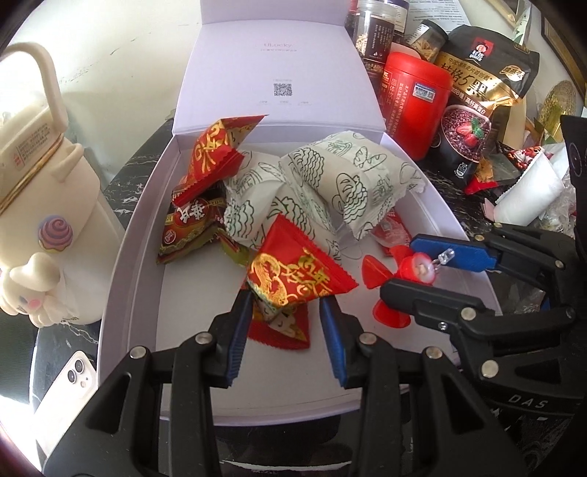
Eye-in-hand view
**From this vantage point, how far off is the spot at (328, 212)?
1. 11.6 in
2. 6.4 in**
2

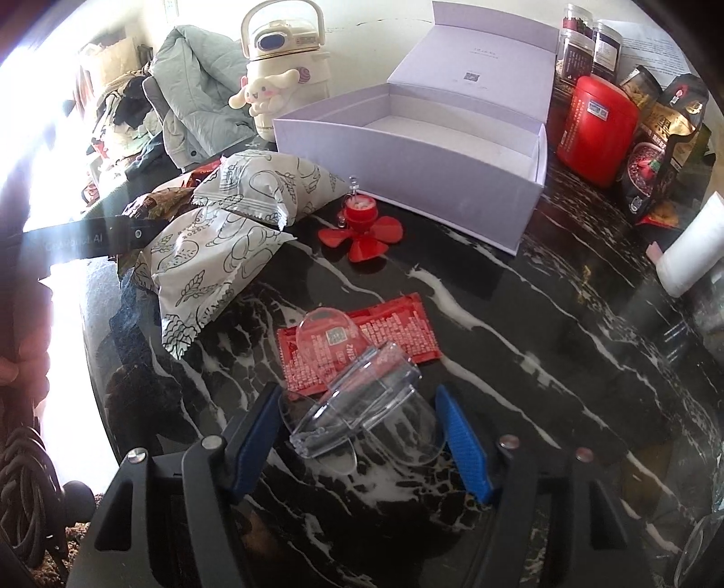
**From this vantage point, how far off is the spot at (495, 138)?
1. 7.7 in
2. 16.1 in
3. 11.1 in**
3

